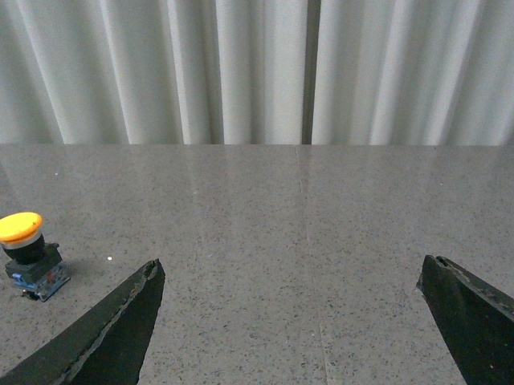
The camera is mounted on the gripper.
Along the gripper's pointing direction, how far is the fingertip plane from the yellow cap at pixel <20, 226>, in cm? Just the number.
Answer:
14.9
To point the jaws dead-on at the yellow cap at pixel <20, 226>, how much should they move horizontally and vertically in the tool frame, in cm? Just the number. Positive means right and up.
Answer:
-21.5, -9.2
